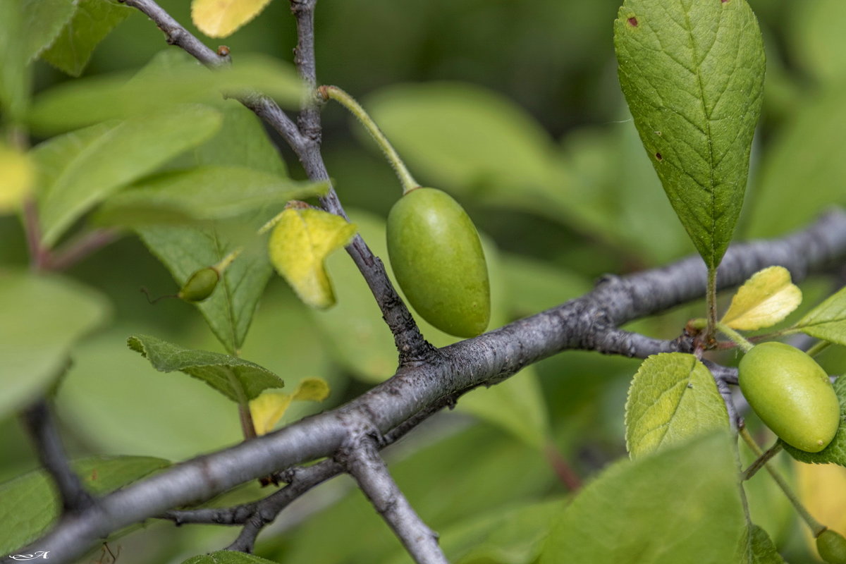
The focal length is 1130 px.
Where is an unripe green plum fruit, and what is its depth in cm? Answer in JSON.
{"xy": [440, 262], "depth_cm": 16.8}
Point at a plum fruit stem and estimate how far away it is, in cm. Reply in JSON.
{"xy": [372, 132], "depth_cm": 17.5}
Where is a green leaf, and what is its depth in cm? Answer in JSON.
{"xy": [159, 92], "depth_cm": 13.1}
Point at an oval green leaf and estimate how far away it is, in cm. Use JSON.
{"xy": [207, 367], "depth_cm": 17.5}
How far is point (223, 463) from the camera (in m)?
0.148
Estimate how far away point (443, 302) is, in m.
0.170
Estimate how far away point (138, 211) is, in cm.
13.4
